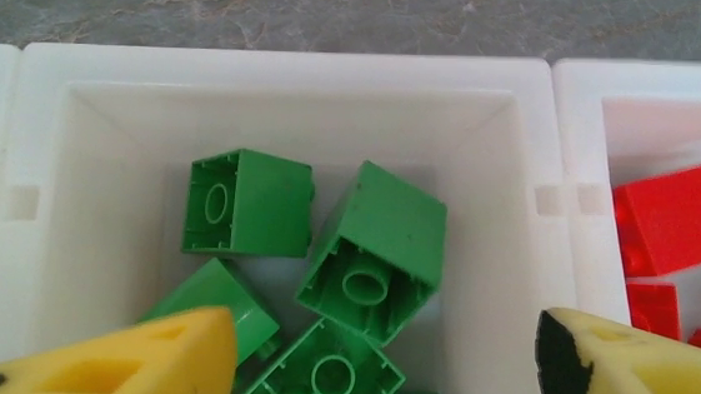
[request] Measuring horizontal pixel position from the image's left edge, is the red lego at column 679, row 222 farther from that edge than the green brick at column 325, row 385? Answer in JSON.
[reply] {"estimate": "yes"}
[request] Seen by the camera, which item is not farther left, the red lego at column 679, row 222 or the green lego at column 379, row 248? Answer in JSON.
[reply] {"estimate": "the red lego"}
